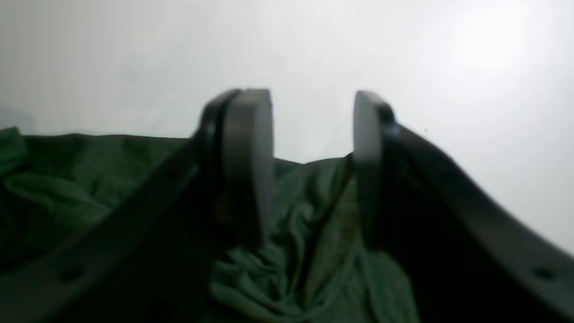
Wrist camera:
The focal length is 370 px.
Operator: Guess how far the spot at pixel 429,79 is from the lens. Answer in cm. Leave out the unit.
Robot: 25.0
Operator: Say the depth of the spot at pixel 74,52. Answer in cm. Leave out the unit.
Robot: 27.7
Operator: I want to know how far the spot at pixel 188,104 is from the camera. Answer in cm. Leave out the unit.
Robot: 26.2
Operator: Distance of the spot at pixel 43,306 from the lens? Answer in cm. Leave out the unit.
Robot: 5.2
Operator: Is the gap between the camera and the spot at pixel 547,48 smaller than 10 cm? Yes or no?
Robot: no
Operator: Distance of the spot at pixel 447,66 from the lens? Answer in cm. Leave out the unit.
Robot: 25.0
